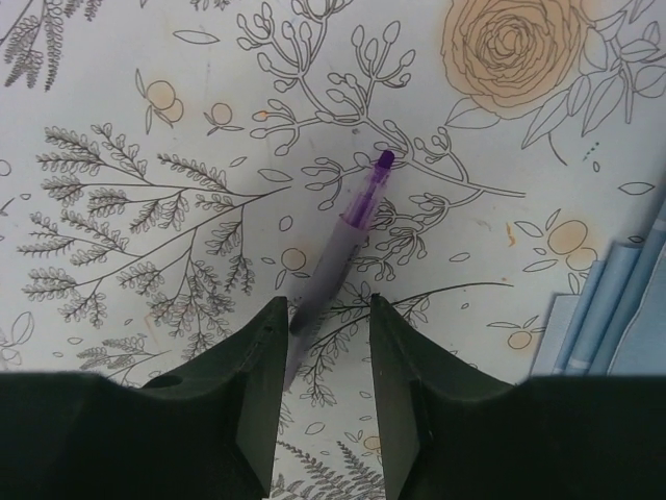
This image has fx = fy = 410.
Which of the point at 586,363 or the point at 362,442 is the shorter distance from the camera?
The point at 586,363
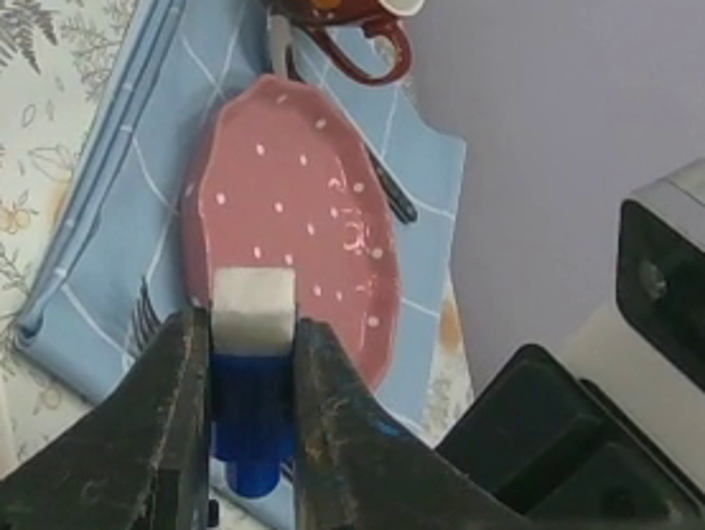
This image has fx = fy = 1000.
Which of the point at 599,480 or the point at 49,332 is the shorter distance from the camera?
The point at 599,480
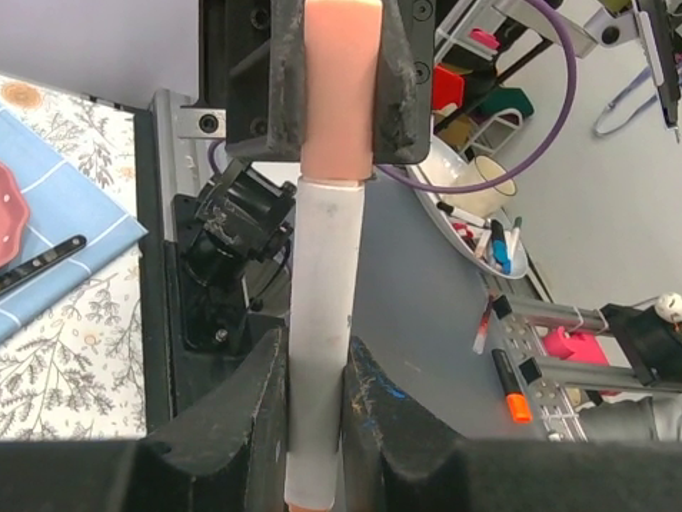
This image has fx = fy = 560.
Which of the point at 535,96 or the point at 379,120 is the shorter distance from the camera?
The point at 379,120
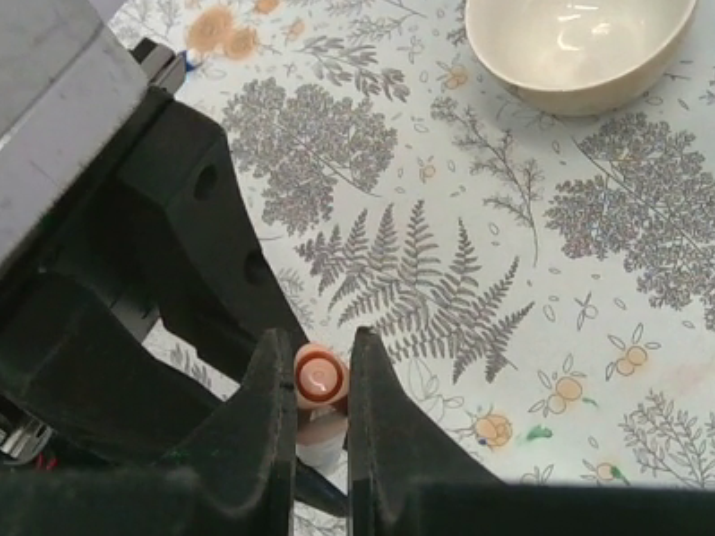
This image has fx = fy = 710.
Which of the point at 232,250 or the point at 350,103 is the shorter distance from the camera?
The point at 232,250
